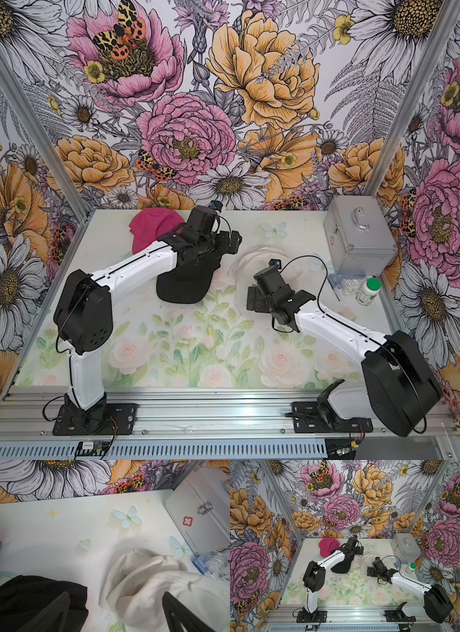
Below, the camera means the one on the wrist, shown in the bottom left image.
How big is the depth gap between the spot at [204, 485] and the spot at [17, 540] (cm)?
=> 4.6 cm
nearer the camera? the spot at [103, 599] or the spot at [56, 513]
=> the spot at [103, 599]
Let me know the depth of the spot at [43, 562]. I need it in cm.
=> 24.6 cm
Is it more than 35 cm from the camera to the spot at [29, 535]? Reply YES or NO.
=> NO
